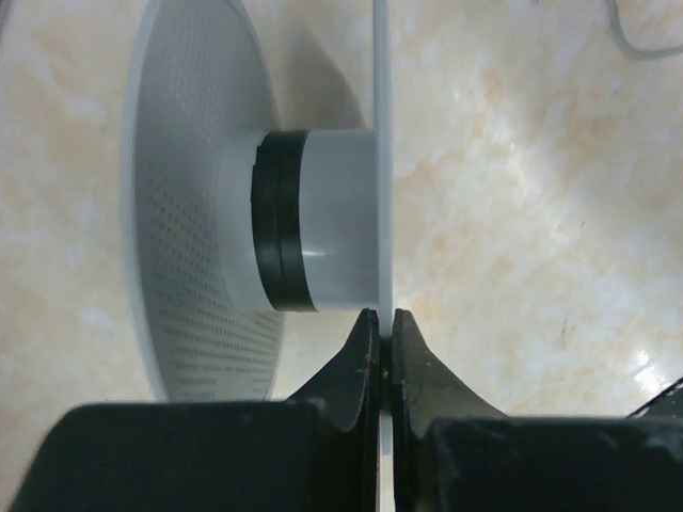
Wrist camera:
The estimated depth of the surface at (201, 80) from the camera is 154 mm.
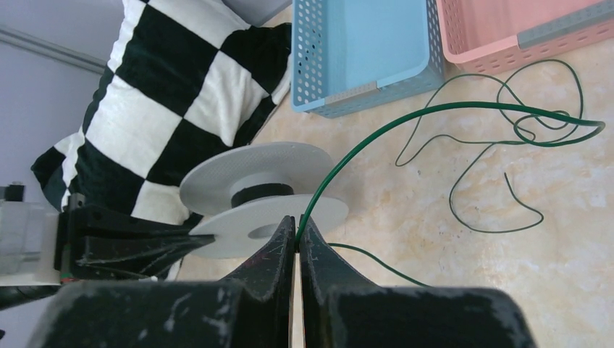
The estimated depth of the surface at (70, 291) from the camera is 33 mm.
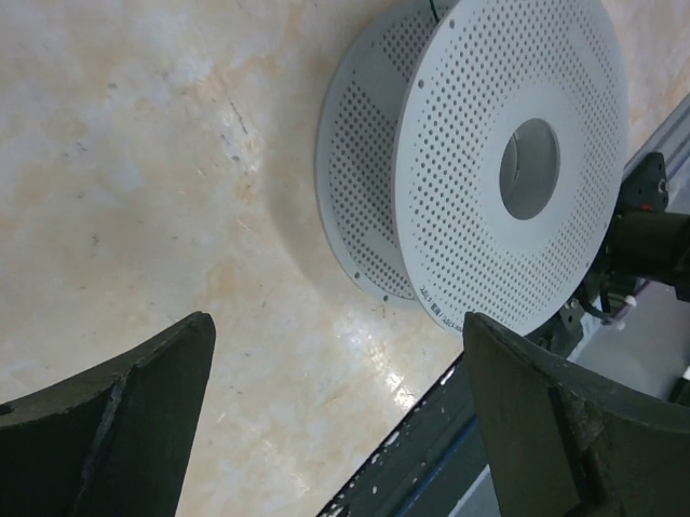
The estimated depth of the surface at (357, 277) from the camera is 285 mm.
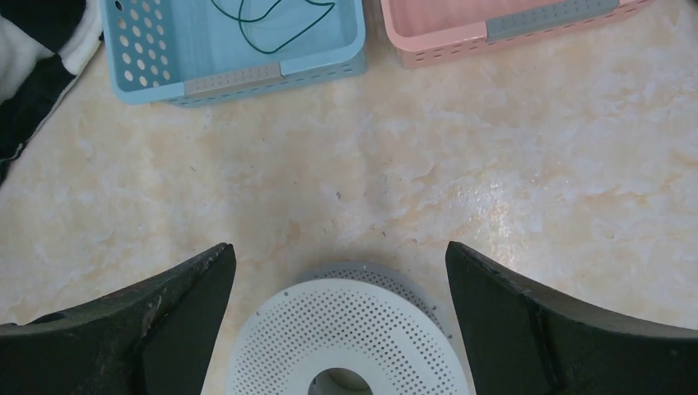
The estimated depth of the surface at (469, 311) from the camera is 122 mm.
